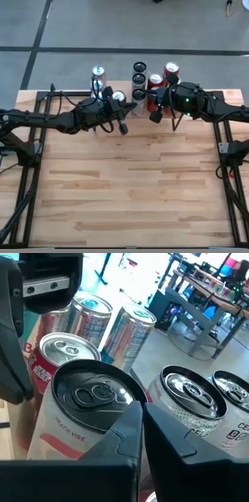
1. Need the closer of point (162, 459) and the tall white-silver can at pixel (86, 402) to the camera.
point (162, 459)
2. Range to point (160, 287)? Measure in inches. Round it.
142
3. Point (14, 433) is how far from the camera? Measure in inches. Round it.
10
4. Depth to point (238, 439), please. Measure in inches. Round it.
7
